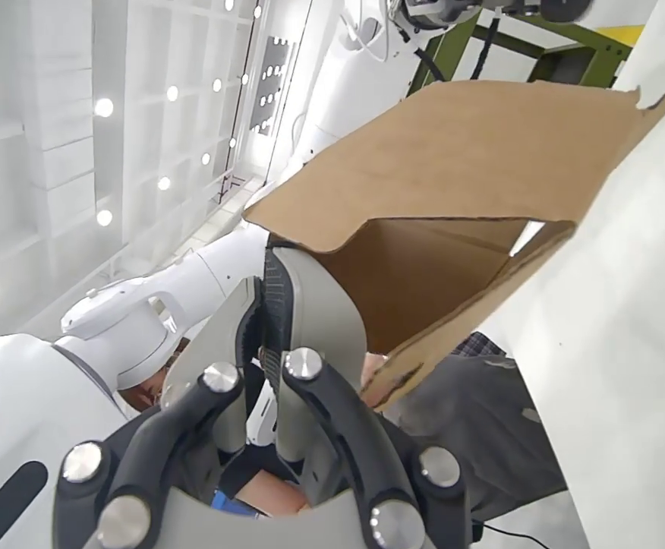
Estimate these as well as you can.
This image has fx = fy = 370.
the spot at pixel [5, 377] → the spot at pixel [323, 348] length (centimeters): 32
lens-to-spot at pixel [5, 377] distance (centimeters): 26
lens-to-spot at pixel [68, 7] distance (centimeters): 304
Euclidean the spot at pixel [577, 449]–the spot at pixel [180, 331] (centimeters): 47
the spot at pixel [268, 504] depth value (centimeters): 75
the spot at pixel [323, 348] z-depth (centimeters): 10
additional distance the spot at pixel [180, 331] beyond the spot at pixel [577, 449] (centimeters): 11
